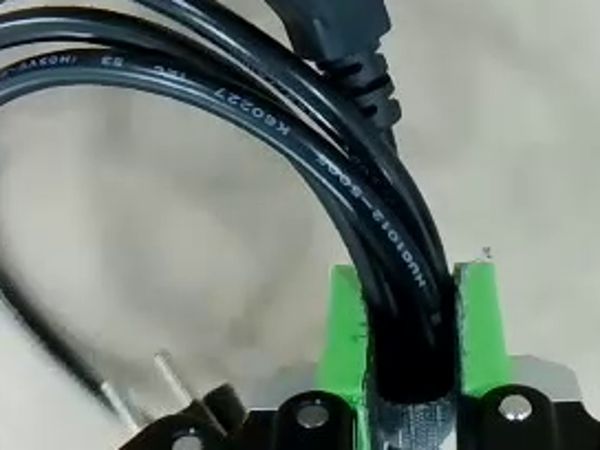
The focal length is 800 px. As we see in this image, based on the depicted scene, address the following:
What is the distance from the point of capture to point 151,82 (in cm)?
13.2

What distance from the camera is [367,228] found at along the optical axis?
132mm

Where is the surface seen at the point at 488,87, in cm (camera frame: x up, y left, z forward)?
(3.2, -4.4, 18.3)

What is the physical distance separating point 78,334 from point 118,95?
81 mm

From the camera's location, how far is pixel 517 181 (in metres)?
0.194

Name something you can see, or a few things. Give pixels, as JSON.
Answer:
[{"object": "power cord coil", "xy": [340, 173]}]

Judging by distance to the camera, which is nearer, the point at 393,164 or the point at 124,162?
the point at 393,164

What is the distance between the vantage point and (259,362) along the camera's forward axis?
235mm

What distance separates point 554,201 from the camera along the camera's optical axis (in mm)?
196

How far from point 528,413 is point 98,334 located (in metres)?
0.162

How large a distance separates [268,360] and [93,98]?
0.090 meters

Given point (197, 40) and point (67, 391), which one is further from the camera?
point (67, 391)

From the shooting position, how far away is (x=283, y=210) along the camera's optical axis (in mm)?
207

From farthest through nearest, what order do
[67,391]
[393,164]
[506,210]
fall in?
[67,391]
[506,210]
[393,164]

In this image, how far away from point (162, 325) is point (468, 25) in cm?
12.3

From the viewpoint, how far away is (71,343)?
0.242 m

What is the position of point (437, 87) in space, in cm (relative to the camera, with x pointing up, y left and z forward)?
(3.2, -3.2, 18.5)

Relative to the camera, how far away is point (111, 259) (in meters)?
0.224
